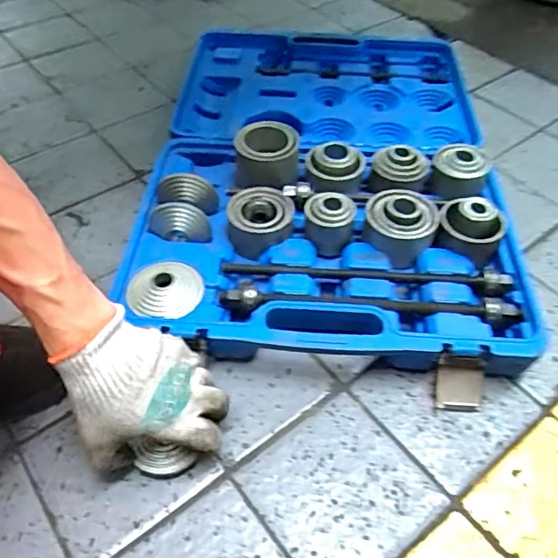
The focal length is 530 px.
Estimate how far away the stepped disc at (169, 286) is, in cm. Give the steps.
Edge pixels: (126, 290), (204, 290)
Actual size ~ 9.0 cm
Size in the image = 204 - 126 = 78 px
Depth = focal length * actual size / size in the image = 530 * 9.0 / 78 = 61.2 cm
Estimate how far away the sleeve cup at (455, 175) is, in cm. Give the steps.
Edge pixels: (431, 171), (489, 171)
Actual size ~ 7.9 cm
Size in the image = 489 - 431 = 58 px
Depth = focal length * actual size / size in the image = 530 * 7.9 / 58 = 72.2 cm
